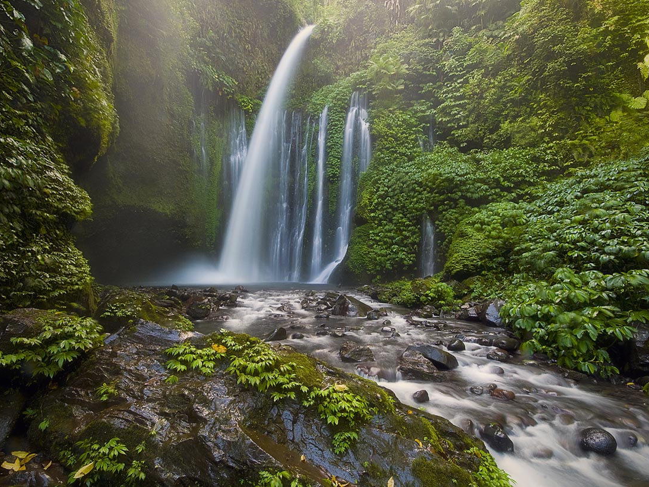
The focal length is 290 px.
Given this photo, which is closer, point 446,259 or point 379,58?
point 446,259

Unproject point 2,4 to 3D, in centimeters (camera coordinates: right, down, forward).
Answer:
(-406, -302, 381)

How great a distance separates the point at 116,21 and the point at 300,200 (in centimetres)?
974

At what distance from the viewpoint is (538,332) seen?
435cm

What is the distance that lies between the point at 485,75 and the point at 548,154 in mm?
5430

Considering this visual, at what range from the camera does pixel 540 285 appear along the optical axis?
4627 millimetres

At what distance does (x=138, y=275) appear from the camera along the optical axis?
14.1 m

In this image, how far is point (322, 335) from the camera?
5.79m

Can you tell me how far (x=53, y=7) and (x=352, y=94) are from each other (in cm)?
1354

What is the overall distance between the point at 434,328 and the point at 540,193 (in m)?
5.52

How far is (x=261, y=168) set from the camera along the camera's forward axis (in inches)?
650

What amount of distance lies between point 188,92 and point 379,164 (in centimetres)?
955

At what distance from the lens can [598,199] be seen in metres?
6.11

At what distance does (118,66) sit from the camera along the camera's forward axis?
420 inches

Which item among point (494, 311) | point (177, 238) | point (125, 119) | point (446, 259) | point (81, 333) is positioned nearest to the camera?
point (81, 333)

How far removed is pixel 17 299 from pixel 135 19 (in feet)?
39.6

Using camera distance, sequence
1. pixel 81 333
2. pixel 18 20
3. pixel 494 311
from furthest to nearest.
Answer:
pixel 494 311, pixel 18 20, pixel 81 333

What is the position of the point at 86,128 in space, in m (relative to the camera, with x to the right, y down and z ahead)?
(-5.02, -2.44, 6.35)

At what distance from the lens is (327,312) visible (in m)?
7.77

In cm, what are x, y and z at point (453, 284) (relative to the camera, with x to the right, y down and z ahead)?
(369, 117, 829)

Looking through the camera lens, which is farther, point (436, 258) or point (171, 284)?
point (171, 284)

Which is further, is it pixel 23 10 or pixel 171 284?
pixel 171 284

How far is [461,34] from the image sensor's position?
14.4 meters
